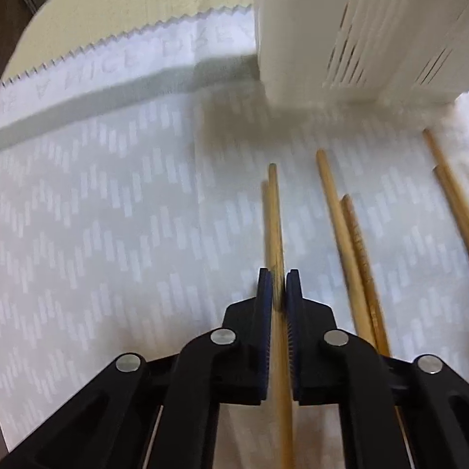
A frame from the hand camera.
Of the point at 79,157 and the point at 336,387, the point at 79,157 is lower.
